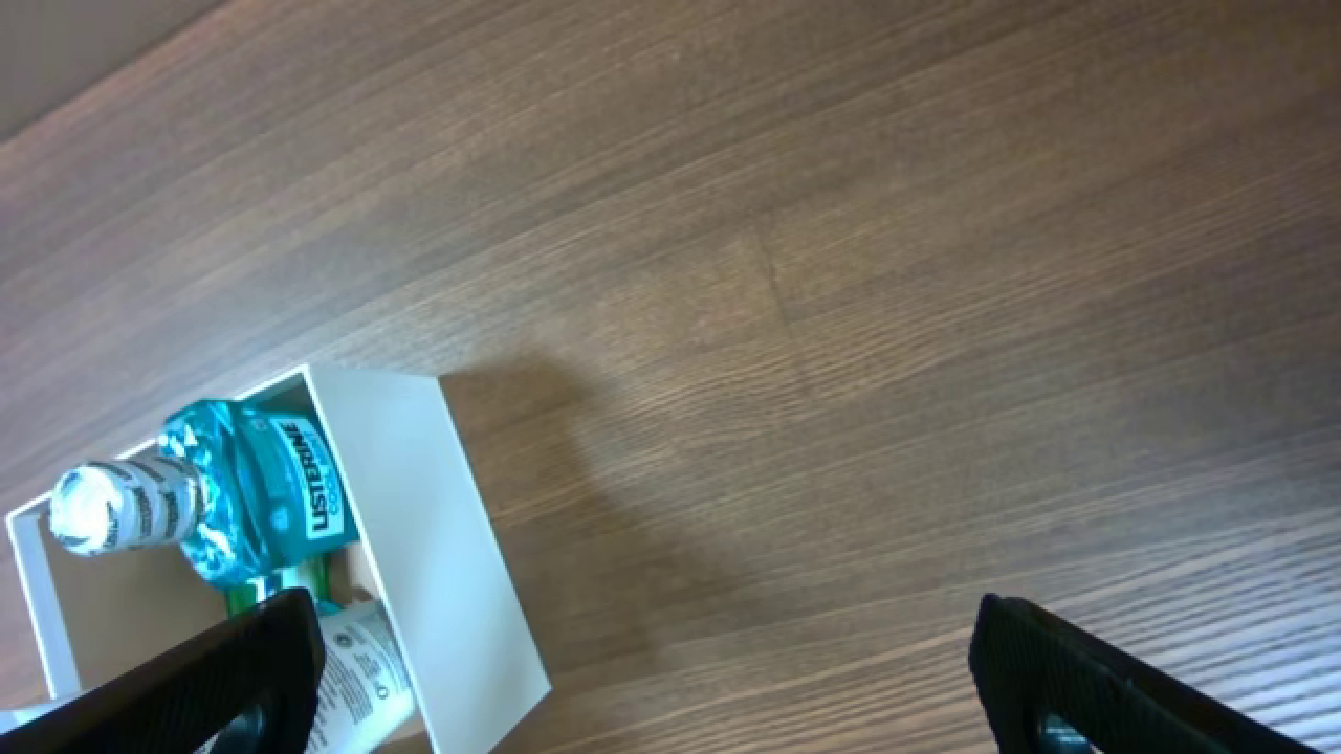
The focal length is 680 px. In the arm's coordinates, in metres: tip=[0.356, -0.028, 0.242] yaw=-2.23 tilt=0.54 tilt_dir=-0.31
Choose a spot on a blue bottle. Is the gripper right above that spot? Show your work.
Blue bottle: at (235, 495)
Going straight down, the gripper lands at: (768, 482)
Offset right in the picture ≈ -0.196 m
Offset up in the picture ≈ 0.000 m
Picture right, in the arm's axes = (cos(yaw), sin(yaw)) = (cos(-2.23), sin(-2.23)) = (-0.612, -0.790)
Picture up, in the arm's axes = (-sin(yaw), cos(yaw)) = (0.790, -0.612)
Move = offset right · picture right + offset up · picture up = -0.196 · (-0.612, -0.790) + 0.000 · (0.790, -0.612) = (0.120, 0.155) m
New position = tip + move = (0.356, -0.028) + (0.120, 0.155) = (0.476, 0.127) m
Distance to move = √(0.120² + 0.155²) = 0.196 m
Lined up (within 0.02 m)? 0.196 ≥ 0.02, so no
